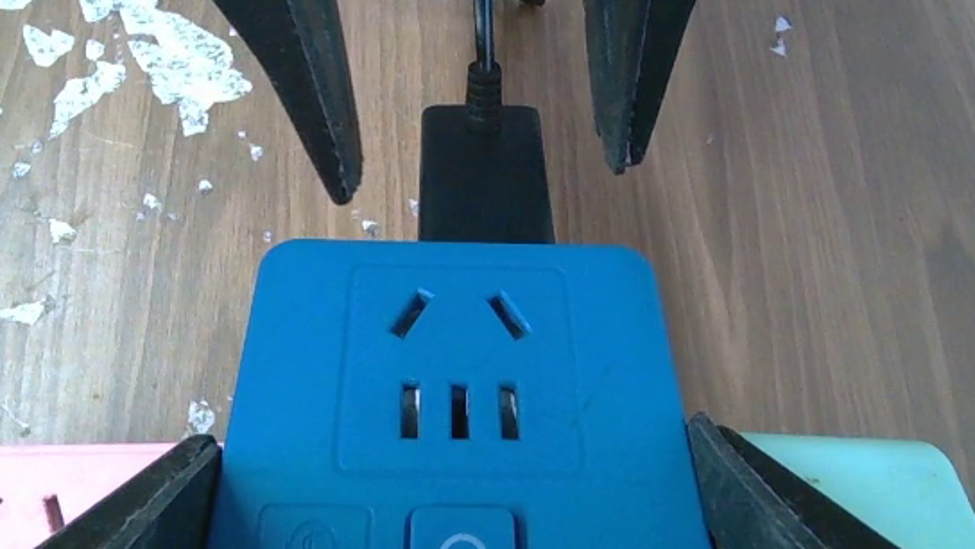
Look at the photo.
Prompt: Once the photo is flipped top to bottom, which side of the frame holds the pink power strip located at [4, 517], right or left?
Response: Left.

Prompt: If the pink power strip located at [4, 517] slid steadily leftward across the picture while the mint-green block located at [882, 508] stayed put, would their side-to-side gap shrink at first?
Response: No.

